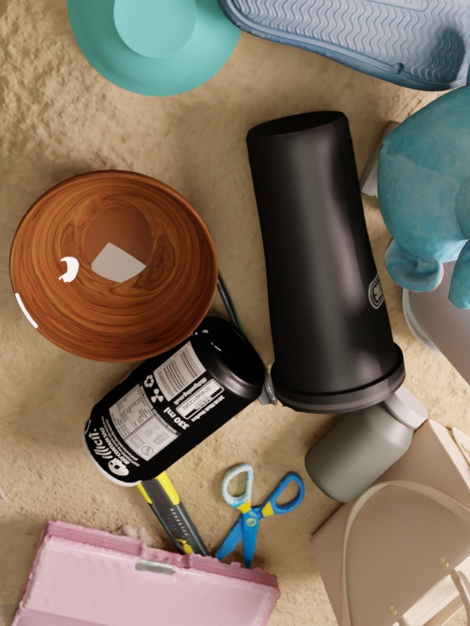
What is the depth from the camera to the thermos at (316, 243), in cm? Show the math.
Edges: (287, 115), (346, 411)
Physical size across the line of sight: about 22.7 cm
Size in pixels = sqrt((346 - 287)^2 + (411 - 115)^2) = 302 px
Focal length: about 800 px
Distance from the camera = focal length * physical size / size in pixels = 800 * 22.7 / 302 = 60.1 cm
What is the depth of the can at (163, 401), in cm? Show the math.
Edges: (94, 465), (251, 344)
Physical size across the line of sight: about 16.1 cm
Size in pixels = sqrt((251 - 94)^2 + (465 - 344)^2) = 198 px
Distance from the camera = focal length * physical size / size in pixels = 800 * 16.1 / 198 = 65.1 cm
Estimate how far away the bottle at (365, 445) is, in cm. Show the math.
Edges: (316, 486), (414, 395)
Physical size across the line of sight: about 11.6 cm
Size in pixels = sqrt((414 - 316)^2 + (486 - 395)^2) = 134 px
Distance from the camera = focal length * physical size / size in pixels = 800 * 11.6 / 134 = 69.3 cm
